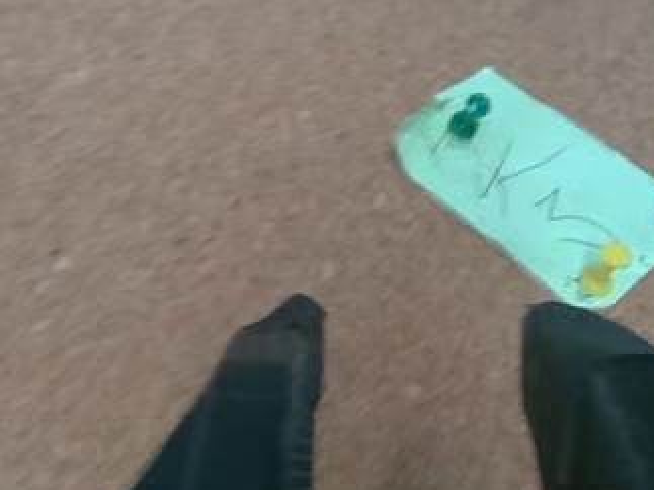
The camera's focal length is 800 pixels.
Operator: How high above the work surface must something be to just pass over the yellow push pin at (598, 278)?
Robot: roughly 0.03 meters
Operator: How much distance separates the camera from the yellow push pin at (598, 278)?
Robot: roughly 0.19 meters
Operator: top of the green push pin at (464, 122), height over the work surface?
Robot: roughly 0.02 meters
